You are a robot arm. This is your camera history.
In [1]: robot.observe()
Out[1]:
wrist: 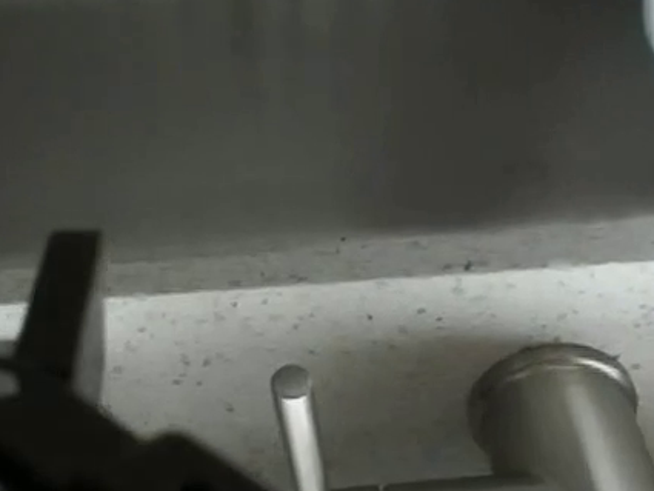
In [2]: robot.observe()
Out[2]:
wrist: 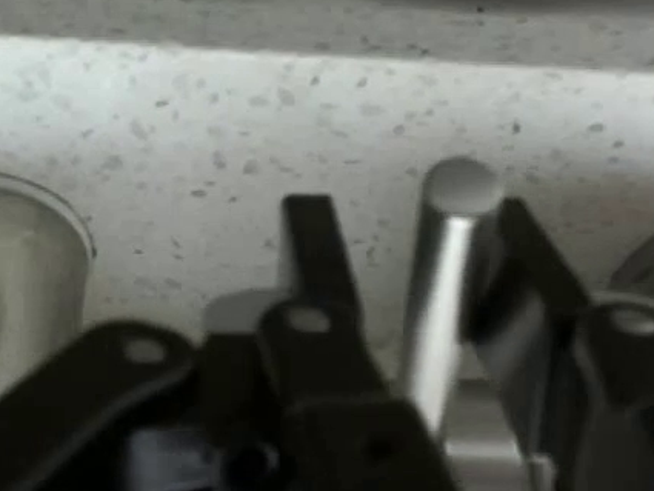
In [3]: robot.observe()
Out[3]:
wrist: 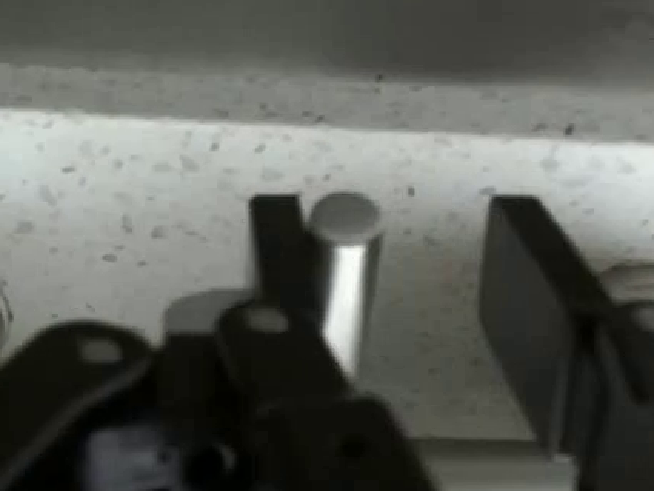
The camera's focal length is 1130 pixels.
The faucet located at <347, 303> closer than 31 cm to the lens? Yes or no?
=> Yes
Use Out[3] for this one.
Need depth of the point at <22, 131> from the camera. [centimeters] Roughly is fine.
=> 22 cm
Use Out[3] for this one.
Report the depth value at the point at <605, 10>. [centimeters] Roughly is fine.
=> 28 cm
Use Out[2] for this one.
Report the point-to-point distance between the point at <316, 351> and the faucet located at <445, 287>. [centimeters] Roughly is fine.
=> 4 cm
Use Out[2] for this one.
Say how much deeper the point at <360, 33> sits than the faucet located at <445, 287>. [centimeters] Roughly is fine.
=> 7 cm
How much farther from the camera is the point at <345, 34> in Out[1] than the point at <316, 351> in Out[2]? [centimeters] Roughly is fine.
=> 34 cm
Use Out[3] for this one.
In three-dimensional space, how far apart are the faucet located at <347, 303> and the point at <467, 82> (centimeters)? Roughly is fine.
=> 11 cm
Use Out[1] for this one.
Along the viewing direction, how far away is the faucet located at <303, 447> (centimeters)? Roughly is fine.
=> 28 cm
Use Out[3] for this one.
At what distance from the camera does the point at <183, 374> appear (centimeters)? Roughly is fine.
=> 12 cm
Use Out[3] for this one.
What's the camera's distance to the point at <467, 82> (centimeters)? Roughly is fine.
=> 25 cm
